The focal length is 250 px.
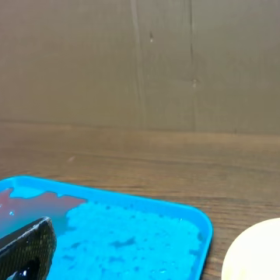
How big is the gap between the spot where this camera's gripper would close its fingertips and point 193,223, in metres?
0.271

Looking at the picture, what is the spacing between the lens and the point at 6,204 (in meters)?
0.458

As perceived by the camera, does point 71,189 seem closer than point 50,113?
Yes

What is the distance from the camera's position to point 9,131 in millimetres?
826

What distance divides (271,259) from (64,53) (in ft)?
2.240

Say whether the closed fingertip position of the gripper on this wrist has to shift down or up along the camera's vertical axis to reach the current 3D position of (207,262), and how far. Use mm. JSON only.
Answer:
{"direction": "down", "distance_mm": 109}

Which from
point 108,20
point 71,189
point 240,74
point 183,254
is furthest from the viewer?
point 108,20

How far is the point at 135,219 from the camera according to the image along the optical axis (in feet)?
1.221

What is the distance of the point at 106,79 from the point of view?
695 mm

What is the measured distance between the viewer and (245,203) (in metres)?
0.367

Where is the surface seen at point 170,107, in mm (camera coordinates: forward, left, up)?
(644, -80, 83)

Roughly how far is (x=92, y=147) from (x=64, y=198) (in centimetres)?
20.1

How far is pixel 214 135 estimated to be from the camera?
0.600 meters

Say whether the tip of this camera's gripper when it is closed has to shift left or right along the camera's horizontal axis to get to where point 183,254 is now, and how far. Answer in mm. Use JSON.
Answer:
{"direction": "right", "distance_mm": 40}

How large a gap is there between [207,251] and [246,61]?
0.411 metres

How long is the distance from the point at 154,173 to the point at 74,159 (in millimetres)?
204

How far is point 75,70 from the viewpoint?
0.725 meters

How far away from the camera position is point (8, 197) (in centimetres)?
47.8

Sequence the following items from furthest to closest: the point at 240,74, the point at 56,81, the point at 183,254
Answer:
the point at 56,81, the point at 240,74, the point at 183,254

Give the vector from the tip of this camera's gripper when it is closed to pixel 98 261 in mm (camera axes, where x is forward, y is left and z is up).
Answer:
(221, 62, -113)

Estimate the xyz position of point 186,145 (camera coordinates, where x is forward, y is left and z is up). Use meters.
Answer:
(0.577, -0.108, -0.012)

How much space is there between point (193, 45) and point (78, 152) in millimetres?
365

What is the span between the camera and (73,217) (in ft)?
1.308

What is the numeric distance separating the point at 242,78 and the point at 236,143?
146 millimetres

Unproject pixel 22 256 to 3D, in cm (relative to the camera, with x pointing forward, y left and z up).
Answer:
(8.1, 3.5, -3.5)

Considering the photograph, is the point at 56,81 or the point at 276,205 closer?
the point at 276,205

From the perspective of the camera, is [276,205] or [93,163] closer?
[276,205]
